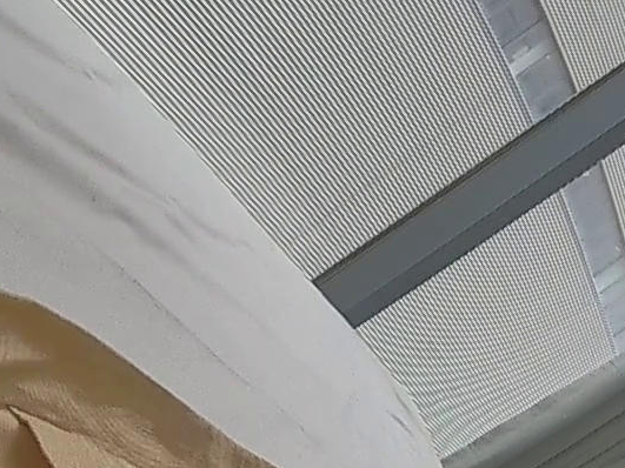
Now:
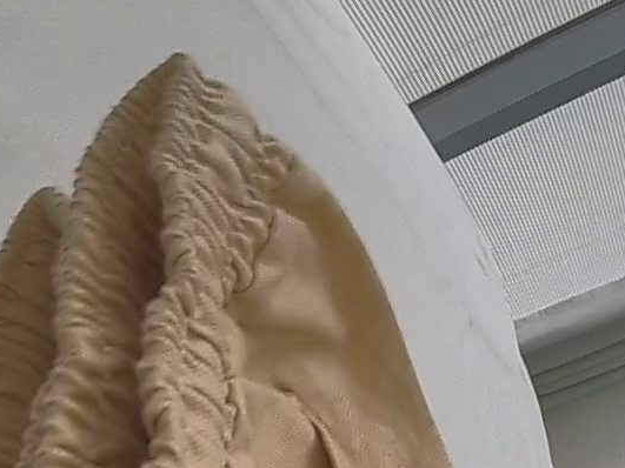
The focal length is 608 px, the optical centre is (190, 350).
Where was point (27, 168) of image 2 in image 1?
out of view
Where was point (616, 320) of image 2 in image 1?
[558, 425]
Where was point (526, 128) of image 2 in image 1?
[447, 266]
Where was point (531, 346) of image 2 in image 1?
[481, 461]
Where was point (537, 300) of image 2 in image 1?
[481, 417]
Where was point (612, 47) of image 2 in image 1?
[516, 182]
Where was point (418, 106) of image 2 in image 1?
[345, 257]
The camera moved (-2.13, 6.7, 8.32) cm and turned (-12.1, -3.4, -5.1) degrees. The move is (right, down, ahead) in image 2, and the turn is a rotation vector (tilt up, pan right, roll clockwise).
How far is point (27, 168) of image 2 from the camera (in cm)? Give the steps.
In image 1: out of view, so can't triangulate
Depth ≈ 15.3 cm
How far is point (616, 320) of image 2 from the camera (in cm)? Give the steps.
In image 1: (558, 425)
Lens distortion: too large to triangulate
Depth ≈ 150.7 cm
